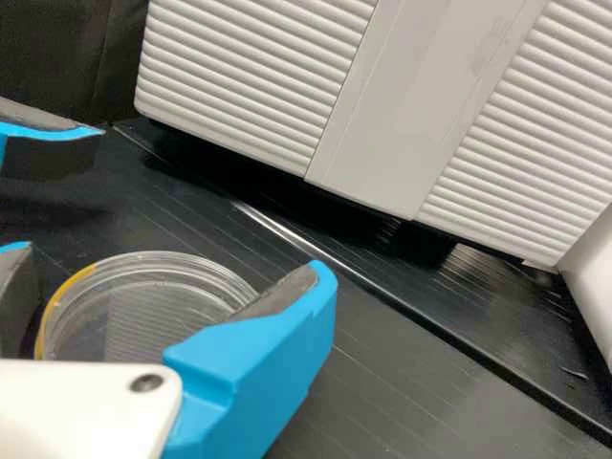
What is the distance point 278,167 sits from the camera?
297mm

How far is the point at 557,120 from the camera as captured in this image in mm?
263

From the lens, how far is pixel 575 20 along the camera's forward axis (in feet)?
0.768

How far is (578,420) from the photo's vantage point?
0.845ft

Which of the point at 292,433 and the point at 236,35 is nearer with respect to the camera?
the point at 292,433

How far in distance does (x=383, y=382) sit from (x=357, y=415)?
0.096 ft

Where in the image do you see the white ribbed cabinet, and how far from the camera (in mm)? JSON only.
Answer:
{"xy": [401, 104], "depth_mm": 264}

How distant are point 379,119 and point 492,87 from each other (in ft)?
0.227

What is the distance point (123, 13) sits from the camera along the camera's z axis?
0.416m

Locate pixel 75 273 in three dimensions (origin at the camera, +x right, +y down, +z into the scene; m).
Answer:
(-0.116, 0.022, 0.210)

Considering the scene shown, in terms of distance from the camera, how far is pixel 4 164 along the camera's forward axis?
0.200m

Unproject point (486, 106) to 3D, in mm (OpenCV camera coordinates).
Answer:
(111, -76, 260)

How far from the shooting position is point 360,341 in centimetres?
24.4

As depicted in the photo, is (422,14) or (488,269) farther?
(488,269)

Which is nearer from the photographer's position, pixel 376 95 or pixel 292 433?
pixel 292 433

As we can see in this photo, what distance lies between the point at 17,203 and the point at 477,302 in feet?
1.039

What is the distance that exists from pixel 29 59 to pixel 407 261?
15.38 inches

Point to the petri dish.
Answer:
(143, 311)

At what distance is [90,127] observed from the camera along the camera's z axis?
0.229 metres
